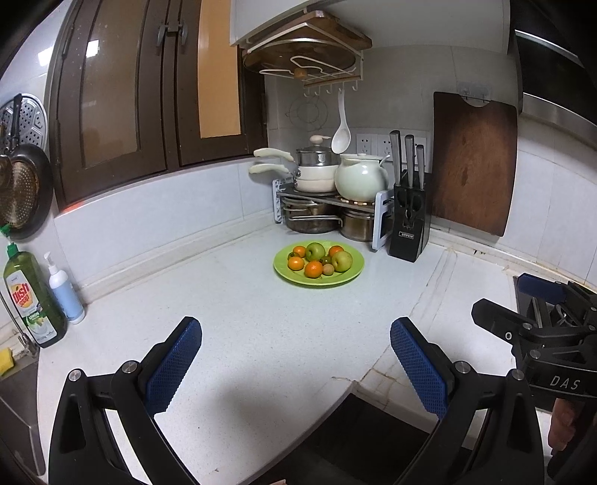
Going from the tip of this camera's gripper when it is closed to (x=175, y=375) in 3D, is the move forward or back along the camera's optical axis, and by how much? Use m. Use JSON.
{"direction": "back", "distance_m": 0.052}

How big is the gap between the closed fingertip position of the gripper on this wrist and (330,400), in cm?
20.9

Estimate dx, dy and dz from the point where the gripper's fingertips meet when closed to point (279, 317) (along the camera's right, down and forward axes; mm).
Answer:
(-30, 84, 283)

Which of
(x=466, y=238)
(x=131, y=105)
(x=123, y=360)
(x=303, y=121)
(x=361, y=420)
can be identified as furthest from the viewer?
(x=303, y=121)

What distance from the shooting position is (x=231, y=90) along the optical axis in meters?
0.65

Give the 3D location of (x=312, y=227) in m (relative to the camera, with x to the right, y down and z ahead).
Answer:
(0.054, -0.085, 0.753)

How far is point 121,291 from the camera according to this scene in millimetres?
486

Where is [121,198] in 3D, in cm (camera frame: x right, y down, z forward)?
(-45.4, -14.2, 46.0)

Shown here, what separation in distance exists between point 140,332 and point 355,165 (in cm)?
64.3

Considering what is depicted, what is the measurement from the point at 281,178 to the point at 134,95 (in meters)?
0.61

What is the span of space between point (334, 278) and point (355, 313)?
0.342 feet

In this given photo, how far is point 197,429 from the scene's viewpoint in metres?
0.21

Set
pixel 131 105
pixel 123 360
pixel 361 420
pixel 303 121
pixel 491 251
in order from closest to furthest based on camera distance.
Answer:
pixel 361 420, pixel 123 360, pixel 131 105, pixel 491 251, pixel 303 121

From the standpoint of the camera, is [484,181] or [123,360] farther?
[484,181]

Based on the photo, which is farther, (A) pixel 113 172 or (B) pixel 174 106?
(B) pixel 174 106

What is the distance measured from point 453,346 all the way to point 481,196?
45.1 centimetres

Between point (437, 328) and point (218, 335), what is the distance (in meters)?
0.40

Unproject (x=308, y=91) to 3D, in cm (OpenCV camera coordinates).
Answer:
(4.5, -57.6, 67.3)

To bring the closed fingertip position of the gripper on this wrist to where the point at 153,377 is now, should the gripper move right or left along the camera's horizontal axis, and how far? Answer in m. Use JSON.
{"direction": "left", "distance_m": 0.052}

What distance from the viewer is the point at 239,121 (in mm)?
724

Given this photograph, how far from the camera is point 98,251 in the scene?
44.2 centimetres

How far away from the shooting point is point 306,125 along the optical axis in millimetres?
745

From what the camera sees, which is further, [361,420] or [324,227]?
[324,227]

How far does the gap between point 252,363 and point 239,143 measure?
71.3 centimetres

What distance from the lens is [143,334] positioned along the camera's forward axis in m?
0.36

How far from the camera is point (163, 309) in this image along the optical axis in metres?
0.43

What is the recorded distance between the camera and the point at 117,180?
1.576ft
